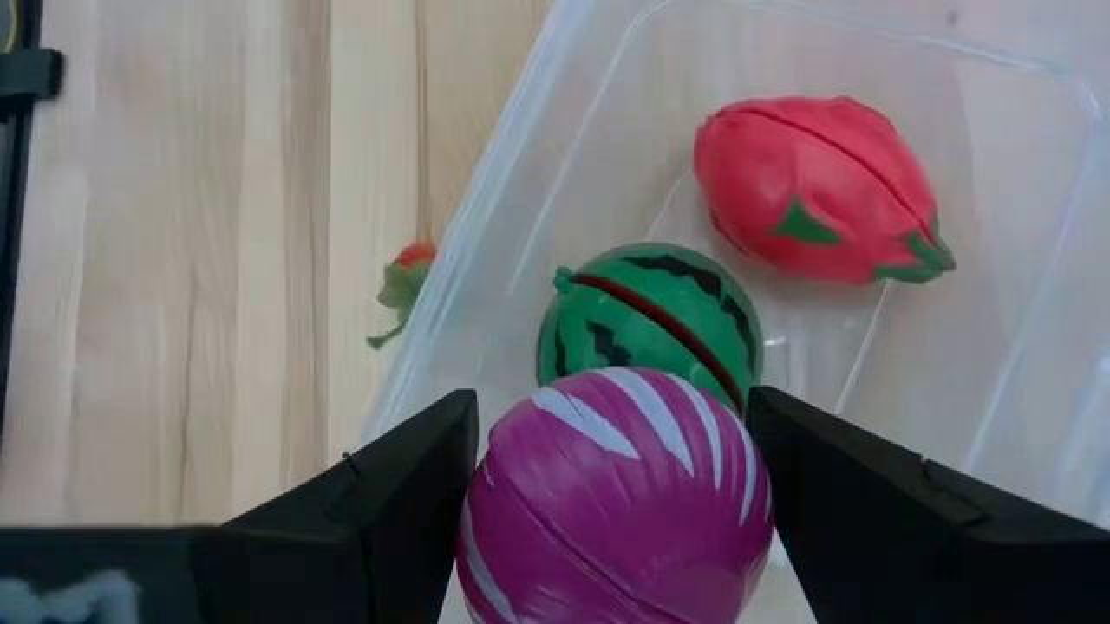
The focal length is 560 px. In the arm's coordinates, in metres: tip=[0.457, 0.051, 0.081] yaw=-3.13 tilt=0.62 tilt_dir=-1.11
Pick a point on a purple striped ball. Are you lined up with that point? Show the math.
Purple striped ball: at (616, 494)
Where the gripper would land if it went straight down: (611, 410)
Error right in the picture ≈ 0.007 m
Error up in the picture ≈ -0.011 m
Picture right, in the arm's axes = (cos(yaw), sin(yaw)) = (cos(-3.13), sin(-3.13)) = (-1.000, -0.012)
Picture up, in the arm's axes = (-sin(yaw), cos(yaw)) = (0.012, -1.000)
Move = error right × picture right + error up × picture up = 0.007 × (-1.000, -0.012) + (-0.011) × (0.012, -1.000) = (-0.007, 0.011) m
Goal = tip + move = (0.457, 0.051) + (-0.007, 0.011) = (0.450, 0.062) m
Distance to move = √((-0.007)² + 0.011²) = 0.013 m
Lined up (within 0.02 m)? 0.013 < 0.02, so yes
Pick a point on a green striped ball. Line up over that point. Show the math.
Green striped ball: at (651, 312)
Where the gripper would land if it went straight down: (611, 410)
Error right in the picture ≈ 0.005 m
Error up in the picture ≈ 0.024 m
Picture right, in the arm's axes = (cos(yaw), sin(yaw)) = (cos(-3.13), sin(-3.13)) = (-1.000, -0.012)
Picture up, in the arm's axes = (-sin(yaw), cos(yaw)) = (0.012, -1.000)
Move = error right × picture right + error up × picture up = 0.005 × (-1.000, -0.012) + 0.024 × (0.012, -1.000) = (-0.005, -0.024) m
Goal = tip + move = (0.457, 0.051) + (-0.005, -0.024) = (0.452, 0.027) m
Distance to move = √((-0.005)² + (-0.024)²) = 0.025 m
Lined up already (within 0.02 m)? 0.025 ≥ 0.02, so no
